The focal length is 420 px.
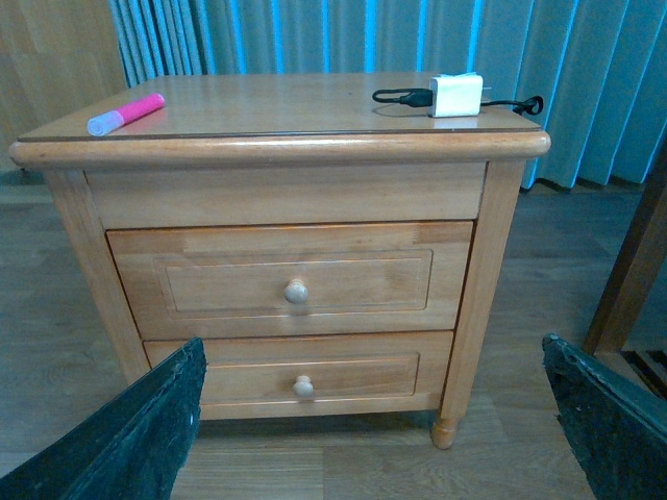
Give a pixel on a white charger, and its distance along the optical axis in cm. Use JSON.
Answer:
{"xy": [456, 94], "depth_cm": 40.9}

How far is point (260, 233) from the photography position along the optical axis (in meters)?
0.420

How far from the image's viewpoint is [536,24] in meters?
1.398

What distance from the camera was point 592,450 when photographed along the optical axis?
8.4 centimetres

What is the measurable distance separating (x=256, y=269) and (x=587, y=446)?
0.381m

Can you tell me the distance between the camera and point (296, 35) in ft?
4.430

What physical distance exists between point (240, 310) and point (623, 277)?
0.634 m

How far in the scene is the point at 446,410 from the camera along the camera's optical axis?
597 mm

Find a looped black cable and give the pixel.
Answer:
(401, 97)

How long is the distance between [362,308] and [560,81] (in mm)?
1465

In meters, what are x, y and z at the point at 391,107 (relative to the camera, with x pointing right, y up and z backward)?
(0.064, 0.164, -0.461)

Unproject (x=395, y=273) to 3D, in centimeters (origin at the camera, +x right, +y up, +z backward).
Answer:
(6.8, -2.0, -45.9)

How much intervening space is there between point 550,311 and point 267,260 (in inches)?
31.76

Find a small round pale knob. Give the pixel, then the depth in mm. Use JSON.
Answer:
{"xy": [297, 292], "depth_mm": 445}

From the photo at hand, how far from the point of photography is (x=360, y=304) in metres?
0.478

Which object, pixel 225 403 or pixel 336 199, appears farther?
pixel 225 403

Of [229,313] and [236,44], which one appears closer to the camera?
[229,313]

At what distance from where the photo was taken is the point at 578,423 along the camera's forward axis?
8.7 centimetres

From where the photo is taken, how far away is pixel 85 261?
0.428 m

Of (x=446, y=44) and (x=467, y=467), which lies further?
(x=446, y=44)
